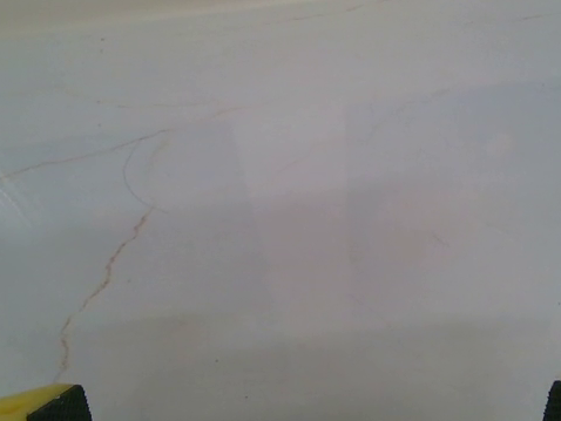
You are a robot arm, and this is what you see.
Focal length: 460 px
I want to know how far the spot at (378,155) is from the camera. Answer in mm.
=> 243 millimeters
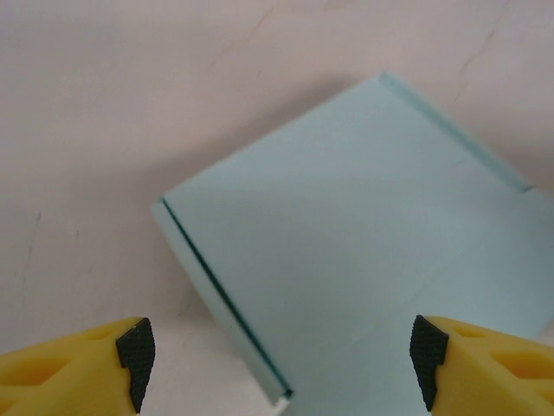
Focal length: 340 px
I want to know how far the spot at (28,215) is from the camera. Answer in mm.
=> 181 millimeters
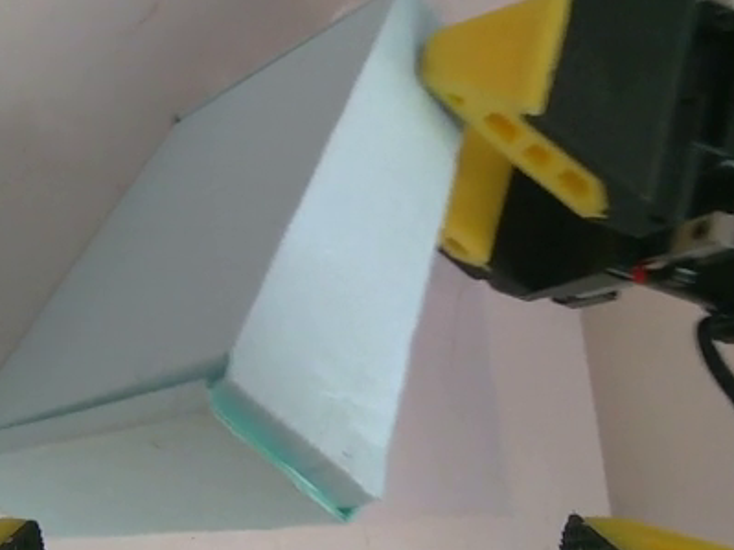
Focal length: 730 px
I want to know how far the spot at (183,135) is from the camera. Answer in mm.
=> 241 millimeters
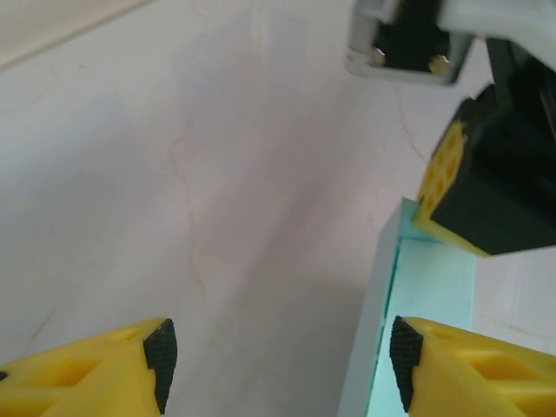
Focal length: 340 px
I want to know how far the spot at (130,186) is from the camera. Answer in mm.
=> 320 millimeters
